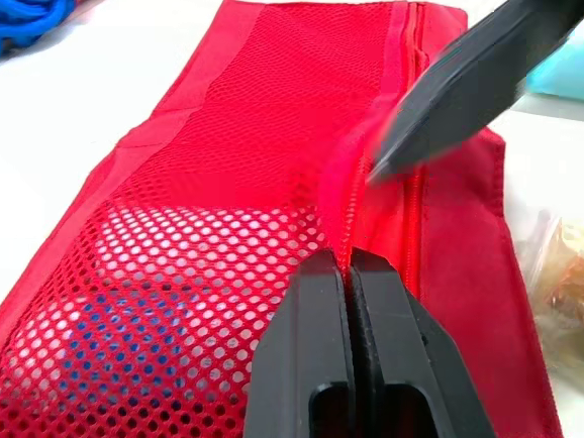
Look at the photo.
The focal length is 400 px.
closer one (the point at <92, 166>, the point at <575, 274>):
the point at <575, 274>
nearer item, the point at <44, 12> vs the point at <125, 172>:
the point at <125, 172>
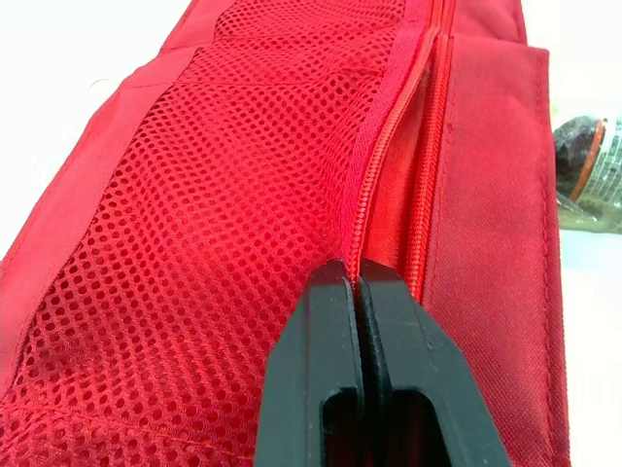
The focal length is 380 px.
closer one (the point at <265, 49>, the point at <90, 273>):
the point at <90, 273>
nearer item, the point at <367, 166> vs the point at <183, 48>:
the point at <367, 166>
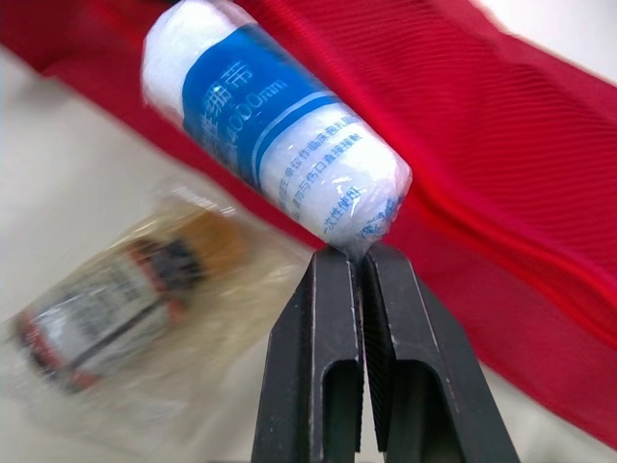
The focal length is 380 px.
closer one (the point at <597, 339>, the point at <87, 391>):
the point at <87, 391>
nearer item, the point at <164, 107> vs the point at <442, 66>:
the point at <164, 107>
